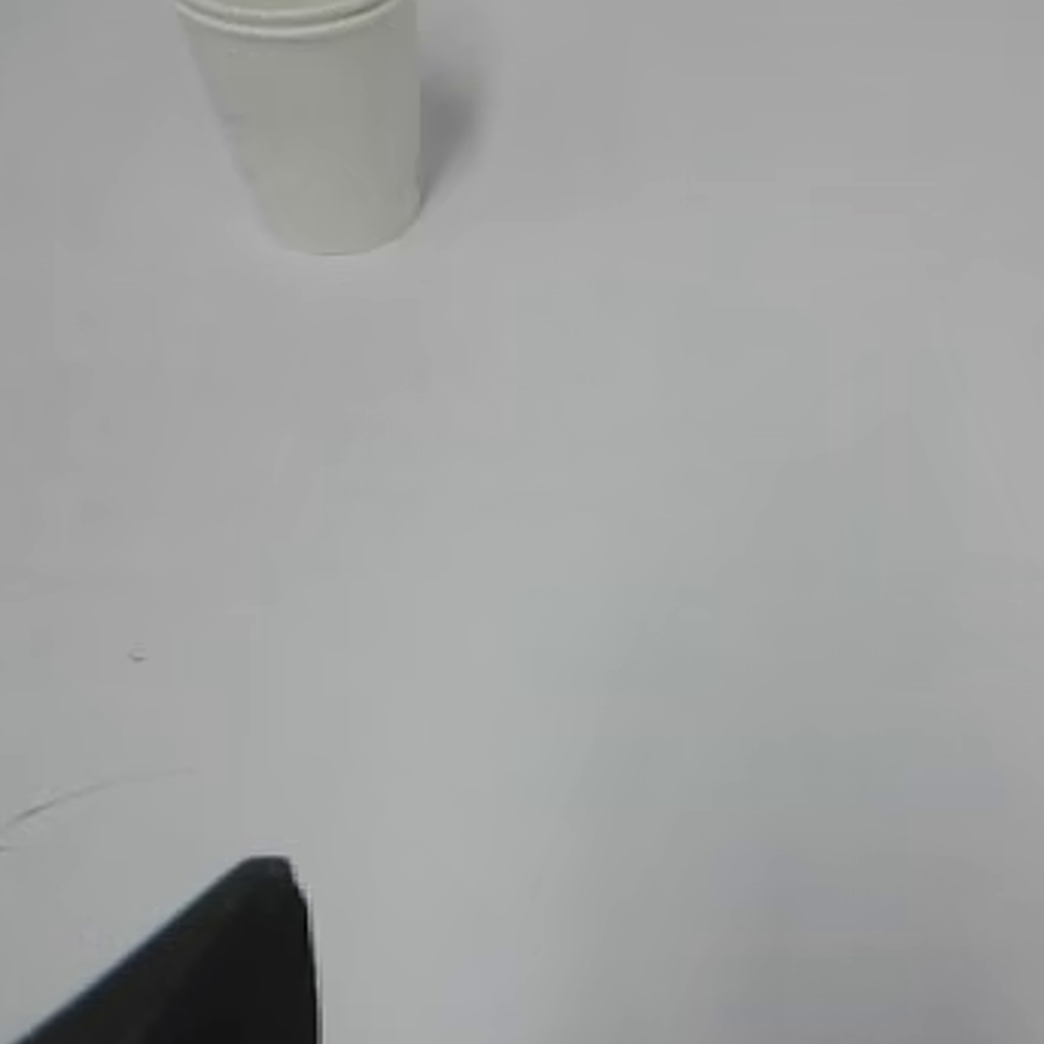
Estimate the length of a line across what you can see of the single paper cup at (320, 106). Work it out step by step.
Actual size: about 6.2 cm
Edges: (214, 106), (421, 106)
Apparent size = 421 - 214 = 207 px
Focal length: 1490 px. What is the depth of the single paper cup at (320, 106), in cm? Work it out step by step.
Depth = focal length * actual size / apparent size = 1490 * 6.2 / 207 = 44.6 cm
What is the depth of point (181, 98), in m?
0.513
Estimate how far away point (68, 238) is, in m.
0.469
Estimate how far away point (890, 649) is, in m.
0.398
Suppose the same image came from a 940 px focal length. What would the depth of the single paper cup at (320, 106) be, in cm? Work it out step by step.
Depth = focal length * actual size / apparent size = 940 * 6.2 / 207 = 28.2 cm
